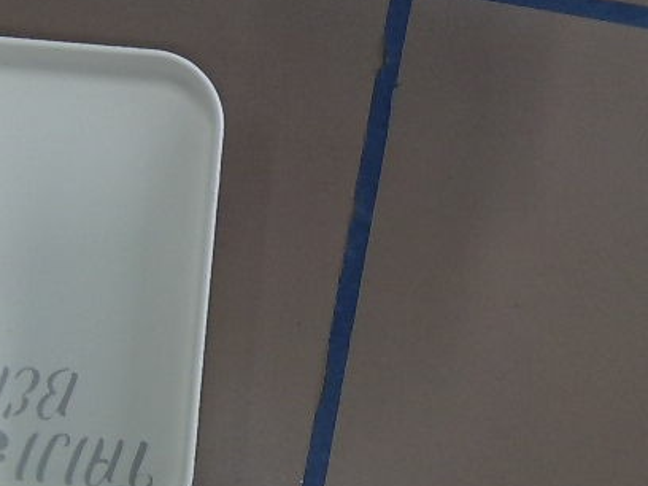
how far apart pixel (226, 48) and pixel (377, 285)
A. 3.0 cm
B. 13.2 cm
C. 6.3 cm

B.

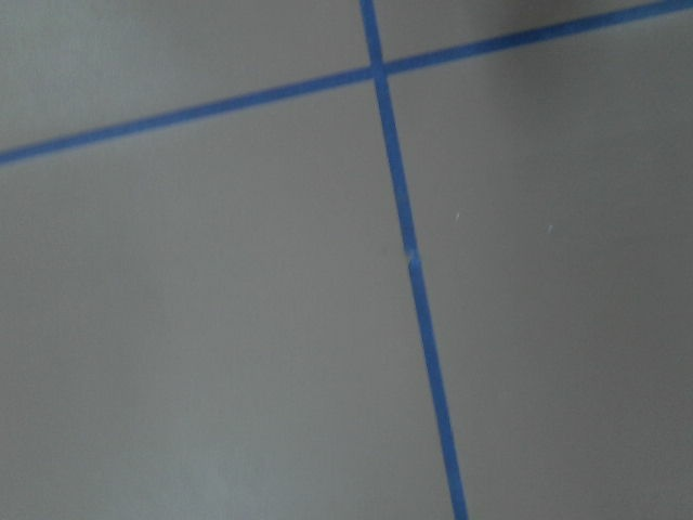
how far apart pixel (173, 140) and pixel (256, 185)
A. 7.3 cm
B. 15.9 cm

A.

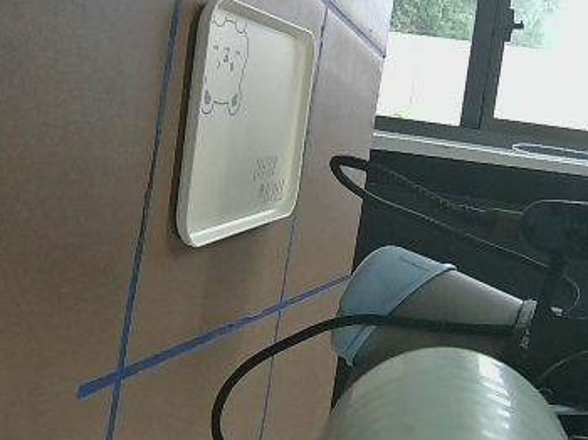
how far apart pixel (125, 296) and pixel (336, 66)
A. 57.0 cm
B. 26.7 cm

A.

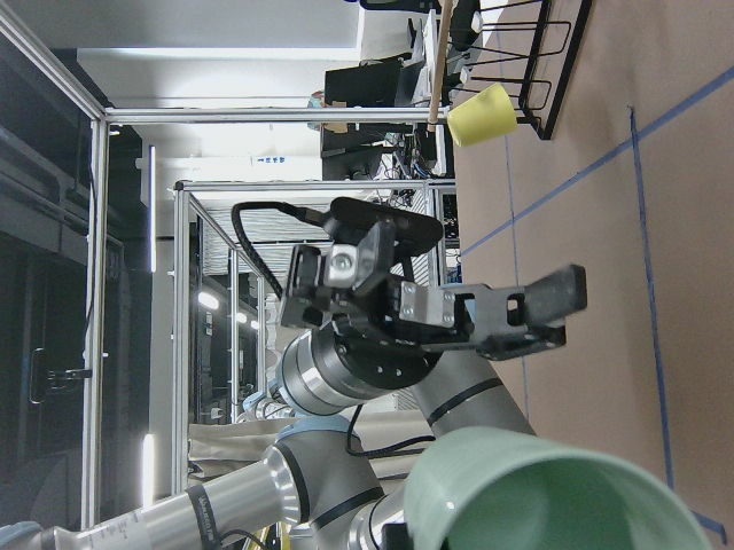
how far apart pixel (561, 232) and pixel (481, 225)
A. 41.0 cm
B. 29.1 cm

A.

